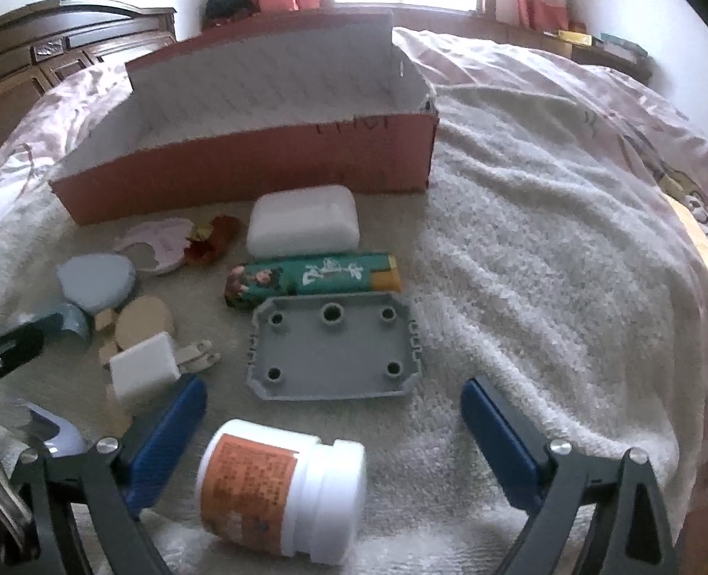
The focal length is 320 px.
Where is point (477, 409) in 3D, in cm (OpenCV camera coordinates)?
(4.2, 4.0, 9.5)

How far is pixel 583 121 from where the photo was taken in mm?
256

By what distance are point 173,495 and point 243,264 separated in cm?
10.8

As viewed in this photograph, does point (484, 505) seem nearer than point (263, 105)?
Yes

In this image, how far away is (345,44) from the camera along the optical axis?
22.9 cm

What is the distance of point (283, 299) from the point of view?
0.129 meters

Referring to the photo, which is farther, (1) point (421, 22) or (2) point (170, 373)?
(1) point (421, 22)

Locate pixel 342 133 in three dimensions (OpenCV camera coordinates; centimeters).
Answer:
(-0.5, -7.9, 15.0)

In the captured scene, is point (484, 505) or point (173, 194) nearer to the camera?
point (484, 505)

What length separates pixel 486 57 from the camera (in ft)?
1.166

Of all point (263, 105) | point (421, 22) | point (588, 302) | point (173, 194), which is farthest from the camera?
point (421, 22)

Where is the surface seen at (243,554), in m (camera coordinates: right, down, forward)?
(-0.033, 0.086, 0.071)

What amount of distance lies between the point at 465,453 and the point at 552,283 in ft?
0.320

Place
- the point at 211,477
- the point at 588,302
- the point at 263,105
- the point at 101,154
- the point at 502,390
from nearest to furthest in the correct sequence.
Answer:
the point at 211,477 < the point at 502,390 < the point at 588,302 < the point at 101,154 < the point at 263,105

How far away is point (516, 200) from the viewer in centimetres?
18.1

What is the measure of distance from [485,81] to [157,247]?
39.2cm

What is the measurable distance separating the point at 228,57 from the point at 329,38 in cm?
9.8

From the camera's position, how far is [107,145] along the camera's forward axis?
210 mm

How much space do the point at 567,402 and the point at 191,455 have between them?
15.6 cm

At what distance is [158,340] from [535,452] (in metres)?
0.130

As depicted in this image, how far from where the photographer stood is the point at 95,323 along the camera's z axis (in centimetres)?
12.3

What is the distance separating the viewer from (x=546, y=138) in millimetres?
247

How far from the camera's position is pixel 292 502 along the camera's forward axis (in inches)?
2.52
